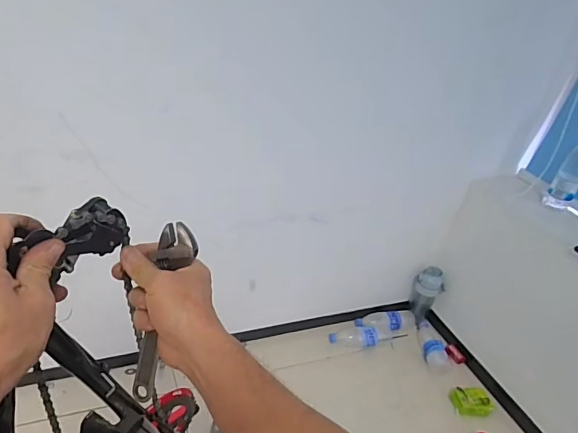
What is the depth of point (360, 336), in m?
1.51
